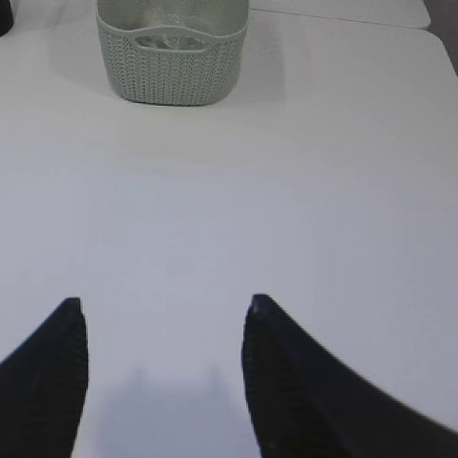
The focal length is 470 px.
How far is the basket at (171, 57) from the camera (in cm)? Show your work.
Real size ≈ 13.8 cm
Opposite edges: (101, 53), (240, 53)
Size in the image = 240 − 101 = 139 px
Depth = focal length × real size ÷ size in the image = 470 × 13.8 ÷ 139 = 46.7 cm
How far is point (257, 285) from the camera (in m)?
0.378
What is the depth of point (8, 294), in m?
0.361
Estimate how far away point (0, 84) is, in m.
0.515
